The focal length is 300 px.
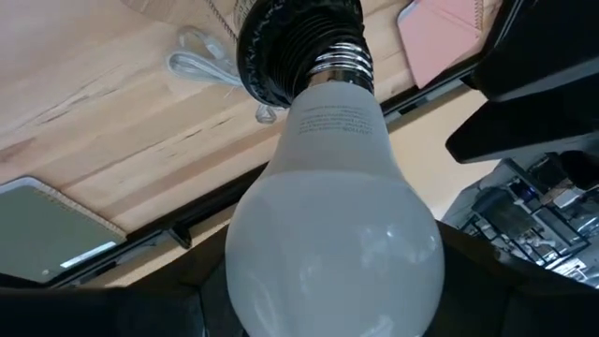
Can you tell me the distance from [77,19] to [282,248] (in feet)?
0.946

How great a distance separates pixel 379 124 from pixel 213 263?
0.059 m

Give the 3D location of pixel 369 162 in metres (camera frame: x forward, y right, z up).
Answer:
(0.069, 0.015, 0.002)

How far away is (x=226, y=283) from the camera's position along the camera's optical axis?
70 millimetres

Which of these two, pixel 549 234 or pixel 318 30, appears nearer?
pixel 318 30

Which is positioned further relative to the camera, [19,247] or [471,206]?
[471,206]

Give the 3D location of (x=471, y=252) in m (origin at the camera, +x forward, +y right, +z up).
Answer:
(0.079, 0.045, -0.022)

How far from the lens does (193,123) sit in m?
0.371

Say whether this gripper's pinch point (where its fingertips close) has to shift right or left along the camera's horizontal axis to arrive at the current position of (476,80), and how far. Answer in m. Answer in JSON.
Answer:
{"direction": "right", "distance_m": 0.040}

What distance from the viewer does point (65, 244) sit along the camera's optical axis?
1.315 ft

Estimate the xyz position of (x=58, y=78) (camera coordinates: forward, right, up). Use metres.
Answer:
(0.266, -0.215, 0.081)

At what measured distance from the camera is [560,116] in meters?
0.117

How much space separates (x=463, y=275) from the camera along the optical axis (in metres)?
0.077

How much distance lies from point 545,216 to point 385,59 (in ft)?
15.514

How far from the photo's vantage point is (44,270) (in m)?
0.414

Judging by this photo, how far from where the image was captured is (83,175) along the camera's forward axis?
349 mm

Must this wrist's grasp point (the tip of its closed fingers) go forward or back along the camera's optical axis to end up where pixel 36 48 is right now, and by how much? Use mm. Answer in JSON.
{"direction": "forward", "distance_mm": 134}

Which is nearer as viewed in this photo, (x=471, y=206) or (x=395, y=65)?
(x=395, y=65)

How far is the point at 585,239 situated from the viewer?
384.8 centimetres

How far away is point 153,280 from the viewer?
0.225 feet

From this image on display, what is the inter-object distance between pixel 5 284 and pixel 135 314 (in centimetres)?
51.1

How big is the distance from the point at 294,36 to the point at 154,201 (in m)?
0.396

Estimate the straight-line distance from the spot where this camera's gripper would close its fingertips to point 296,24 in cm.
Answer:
7.8

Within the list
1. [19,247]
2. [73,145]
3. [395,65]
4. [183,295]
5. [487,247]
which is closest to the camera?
[183,295]

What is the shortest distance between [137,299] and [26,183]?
367 millimetres

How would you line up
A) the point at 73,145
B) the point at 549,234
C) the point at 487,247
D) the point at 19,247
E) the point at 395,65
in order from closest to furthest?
the point at 487,247 → the point at 73,145 → the point at 19,247 → the point at 395,65 → the point at 549,234

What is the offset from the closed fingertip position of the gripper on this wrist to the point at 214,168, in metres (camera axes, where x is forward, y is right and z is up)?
(0.341, -0.139, 0.019)
